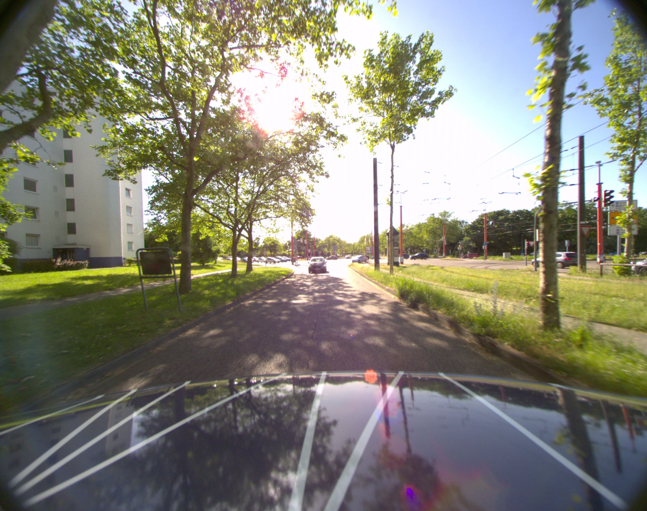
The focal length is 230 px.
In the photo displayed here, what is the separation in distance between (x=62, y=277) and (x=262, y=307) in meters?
17.0

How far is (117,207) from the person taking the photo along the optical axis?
2801cm

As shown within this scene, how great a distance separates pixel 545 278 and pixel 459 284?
7.25 metres

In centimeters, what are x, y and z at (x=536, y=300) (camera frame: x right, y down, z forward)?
(610, 123, 656)

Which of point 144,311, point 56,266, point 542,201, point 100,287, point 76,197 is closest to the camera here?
point 542,201

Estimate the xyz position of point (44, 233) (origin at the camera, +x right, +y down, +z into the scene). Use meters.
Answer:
(-29.14, -2.51, 23.61)

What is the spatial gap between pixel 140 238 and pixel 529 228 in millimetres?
87039

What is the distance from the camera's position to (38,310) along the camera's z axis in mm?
7632

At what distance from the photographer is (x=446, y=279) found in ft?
37.6

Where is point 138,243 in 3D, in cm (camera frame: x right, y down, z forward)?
(-3038, -241, 3699)

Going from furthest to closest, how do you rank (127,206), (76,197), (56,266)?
(127,206), (76,197), (56,266)

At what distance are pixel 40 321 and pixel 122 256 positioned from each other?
29.1 meters

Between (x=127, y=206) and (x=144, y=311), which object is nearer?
(x=144, y=311)

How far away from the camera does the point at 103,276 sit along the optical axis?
16.5 meters

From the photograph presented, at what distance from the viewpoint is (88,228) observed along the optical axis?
26.0m

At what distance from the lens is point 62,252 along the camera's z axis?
2537 cm

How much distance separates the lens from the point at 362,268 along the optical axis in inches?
814

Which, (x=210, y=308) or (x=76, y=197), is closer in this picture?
(x=210, y=308)

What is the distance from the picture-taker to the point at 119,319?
5.97 m

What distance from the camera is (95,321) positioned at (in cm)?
576

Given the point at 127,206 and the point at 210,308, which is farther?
the point at 127,206

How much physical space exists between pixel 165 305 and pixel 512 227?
79.3m

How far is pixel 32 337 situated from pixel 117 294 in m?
7.56
